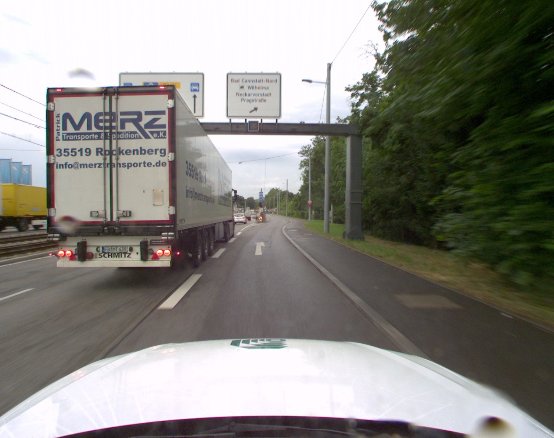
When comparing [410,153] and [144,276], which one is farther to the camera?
[410,153]

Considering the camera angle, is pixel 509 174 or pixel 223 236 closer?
pixel 509 174

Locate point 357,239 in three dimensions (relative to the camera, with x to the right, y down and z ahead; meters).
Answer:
(3.63, 0.90, 15.84)

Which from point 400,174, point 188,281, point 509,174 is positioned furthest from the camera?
point 400,174

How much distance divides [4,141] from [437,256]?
37.6 ft

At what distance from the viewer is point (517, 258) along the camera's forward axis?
5.55 m

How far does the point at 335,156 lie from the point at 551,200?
25528 millimetres

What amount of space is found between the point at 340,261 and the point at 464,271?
2.99 metres

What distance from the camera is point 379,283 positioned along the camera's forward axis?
6.83 meters

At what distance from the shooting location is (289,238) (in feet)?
61.1

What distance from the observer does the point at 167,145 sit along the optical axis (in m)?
5.89

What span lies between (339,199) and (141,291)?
2704 cm

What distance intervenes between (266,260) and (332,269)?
2.77 metres

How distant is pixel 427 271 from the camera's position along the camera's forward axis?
7986 millimetres

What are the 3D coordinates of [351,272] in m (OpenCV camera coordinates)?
(1.71, 1.22, 8.08)

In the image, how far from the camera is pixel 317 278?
784 centimetres

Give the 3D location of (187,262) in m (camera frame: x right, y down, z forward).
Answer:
(-2.33, 1.09, 8.55)

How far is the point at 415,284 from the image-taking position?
6.76 meters

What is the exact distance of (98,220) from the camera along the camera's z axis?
5.84m

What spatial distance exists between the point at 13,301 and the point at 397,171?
546 inches

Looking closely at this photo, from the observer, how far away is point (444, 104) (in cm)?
553

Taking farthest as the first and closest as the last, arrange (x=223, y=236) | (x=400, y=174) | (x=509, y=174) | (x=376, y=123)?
(x=223, y=236) > (x=400, y=174) > (x=376, y=123) > (x=509, y=174)
